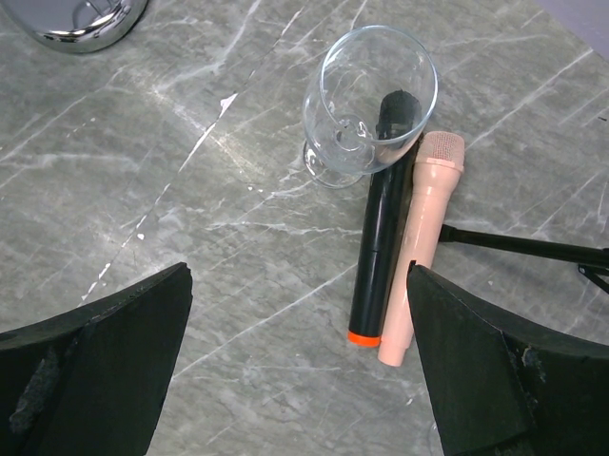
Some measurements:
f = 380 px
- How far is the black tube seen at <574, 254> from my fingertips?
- 231 millimeters.
